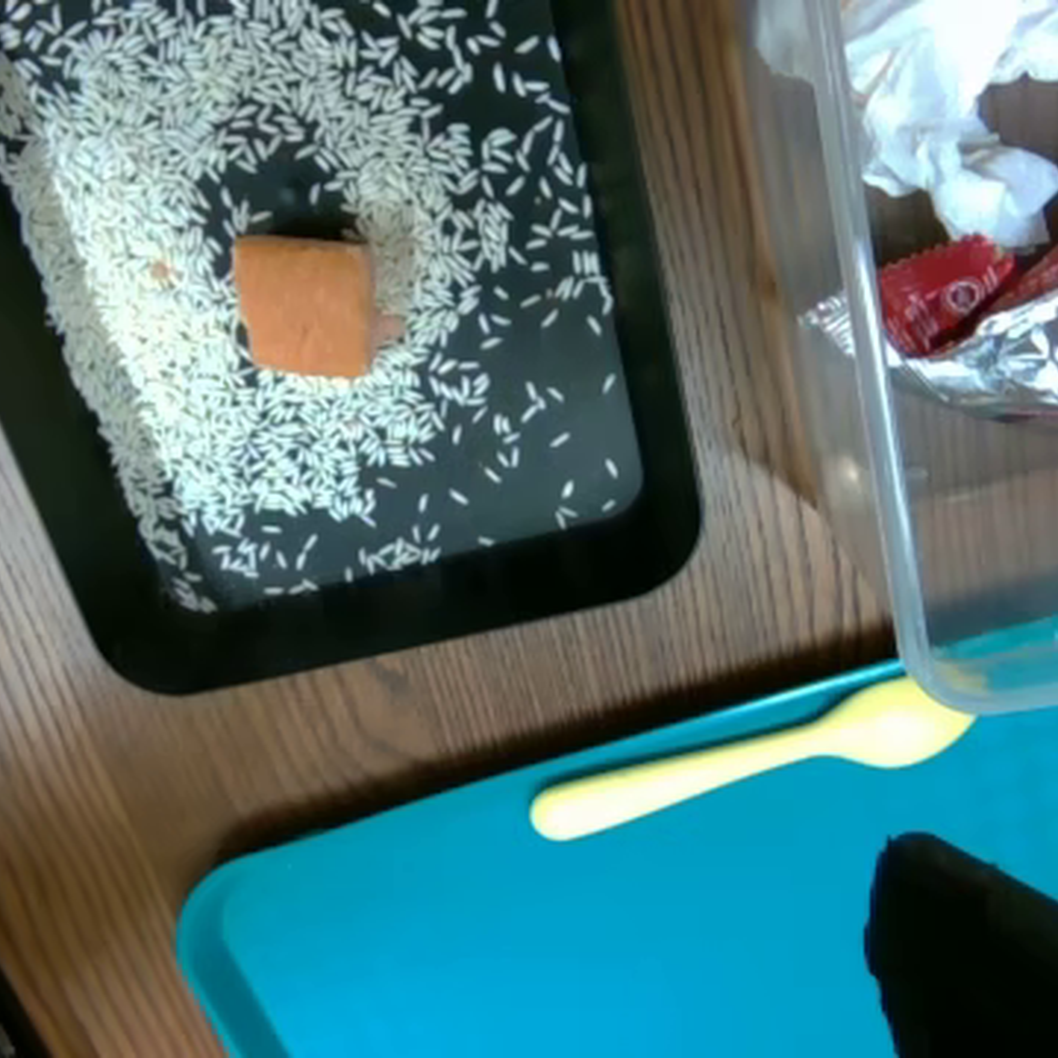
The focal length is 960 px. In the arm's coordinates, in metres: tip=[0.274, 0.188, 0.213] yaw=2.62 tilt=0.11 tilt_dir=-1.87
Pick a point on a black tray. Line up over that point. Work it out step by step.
Black tray: pixel (186, 650)
Where the gripper would land: (436, 404)
Gap right in the image: about -0.082 m
Gap up in the image: about -0.080 m
Image right, in the arm's axes = (cos(yaw), sin(yaw)) = (cos(2.62), sin(2.62)) = (-0.867, 0.498)
Image up, in the arm's axes = (-sin(yaw), cos(yaw)) = (-0.498, -0.867)
Move = gap right * image right + gap up * image up = -0.082 * (-0.867, 0.498) + (-0.080) * (-0.498, -0.867) = (0.111, 0.029) m
Goal = tip + move = (0.274, 0.188) + (0.111, 0.029) = (0.385, 0.217) m
Distance to move = sqrt(0.111^2 + 0.029^2) = 0.115 m
Lined up before moving (within 0.02 m)? 0.115 >= 0.02, so no
